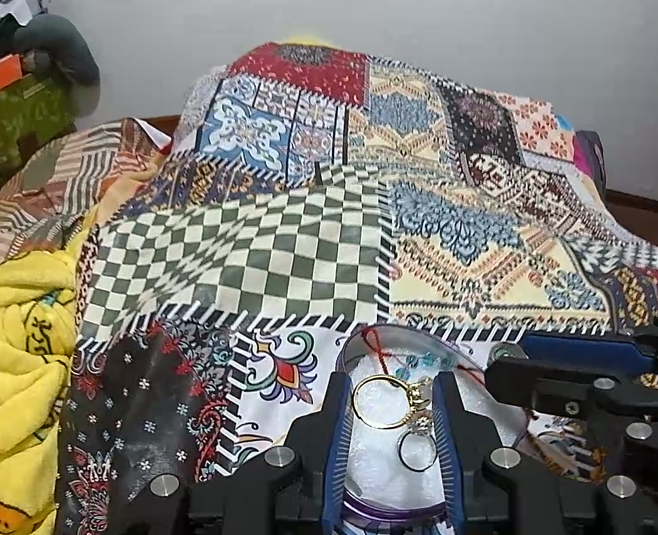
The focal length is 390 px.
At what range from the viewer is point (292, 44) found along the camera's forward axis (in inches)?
26.13

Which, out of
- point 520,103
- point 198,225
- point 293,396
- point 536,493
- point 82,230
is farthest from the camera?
point 520,103

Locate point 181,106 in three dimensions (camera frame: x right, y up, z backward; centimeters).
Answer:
(-61.1, 64.1, -137.5)

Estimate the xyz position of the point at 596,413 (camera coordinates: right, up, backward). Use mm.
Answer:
(75, -42, -85)

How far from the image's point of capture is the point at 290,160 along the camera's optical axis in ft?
1.690

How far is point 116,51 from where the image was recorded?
118.1 centimetres

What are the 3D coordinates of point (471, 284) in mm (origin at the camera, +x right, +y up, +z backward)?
(96, -11, -248)

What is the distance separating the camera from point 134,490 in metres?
0.163

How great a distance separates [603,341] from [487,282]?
131 mm

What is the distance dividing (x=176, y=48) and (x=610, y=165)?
2.009 meters

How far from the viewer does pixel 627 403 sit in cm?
7.6

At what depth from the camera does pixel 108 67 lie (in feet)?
4.015

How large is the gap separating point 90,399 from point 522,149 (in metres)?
0.712

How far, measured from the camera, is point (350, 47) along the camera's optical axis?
1.242m

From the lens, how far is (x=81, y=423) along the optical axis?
8.32 inches

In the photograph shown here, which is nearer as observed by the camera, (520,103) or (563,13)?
(520,103)

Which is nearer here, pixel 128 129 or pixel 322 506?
pixel 322 506

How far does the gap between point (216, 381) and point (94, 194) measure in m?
0.703

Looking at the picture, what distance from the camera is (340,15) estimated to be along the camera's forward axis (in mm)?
1157

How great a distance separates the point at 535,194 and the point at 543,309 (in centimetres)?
38.7

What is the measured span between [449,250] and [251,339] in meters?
0.151

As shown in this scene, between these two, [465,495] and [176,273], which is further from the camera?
[176,273]

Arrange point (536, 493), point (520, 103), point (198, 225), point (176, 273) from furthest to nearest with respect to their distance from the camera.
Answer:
point (520, 103) > point (198, 225) > point (176, 273) > point (536, 493)
